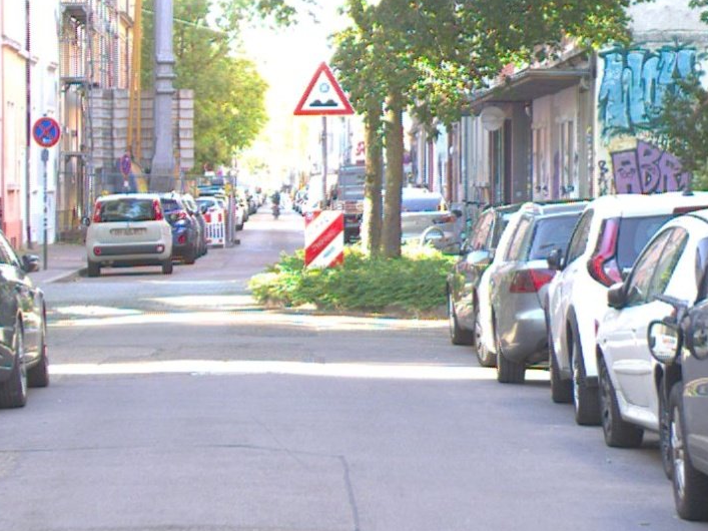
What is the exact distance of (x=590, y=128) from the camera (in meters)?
72.1

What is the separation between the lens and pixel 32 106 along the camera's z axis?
7669cm

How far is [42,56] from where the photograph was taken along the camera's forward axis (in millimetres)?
77859

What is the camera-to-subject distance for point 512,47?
49.0 meters

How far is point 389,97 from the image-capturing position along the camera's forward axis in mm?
44552

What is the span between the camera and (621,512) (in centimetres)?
1706

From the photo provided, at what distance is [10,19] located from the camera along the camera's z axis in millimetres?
72358

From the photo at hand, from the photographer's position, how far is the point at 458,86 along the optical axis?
146 feet

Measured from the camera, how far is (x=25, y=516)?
1650 cm
